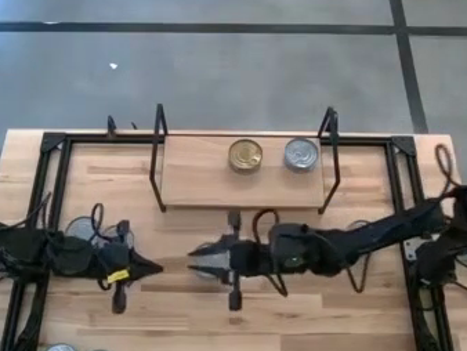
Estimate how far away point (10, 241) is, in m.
0.79
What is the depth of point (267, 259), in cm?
76.9
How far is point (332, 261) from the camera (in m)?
0.75
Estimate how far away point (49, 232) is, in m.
0.81
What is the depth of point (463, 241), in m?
0.69
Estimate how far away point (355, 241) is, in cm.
74.3
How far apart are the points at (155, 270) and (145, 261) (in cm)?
2.6
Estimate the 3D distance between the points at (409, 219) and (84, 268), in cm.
57.6
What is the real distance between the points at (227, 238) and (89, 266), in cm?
26.7
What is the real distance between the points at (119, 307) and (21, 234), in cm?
22.2
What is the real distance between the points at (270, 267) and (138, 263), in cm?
27.0
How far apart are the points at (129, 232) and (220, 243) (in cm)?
20.3
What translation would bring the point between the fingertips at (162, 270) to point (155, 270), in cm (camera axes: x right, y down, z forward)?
-1.2, -0.2, -1.4
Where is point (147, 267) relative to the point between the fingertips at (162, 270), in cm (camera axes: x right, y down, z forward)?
-3.0, -0.7, -0.8
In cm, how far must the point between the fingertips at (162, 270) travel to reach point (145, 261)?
4.1
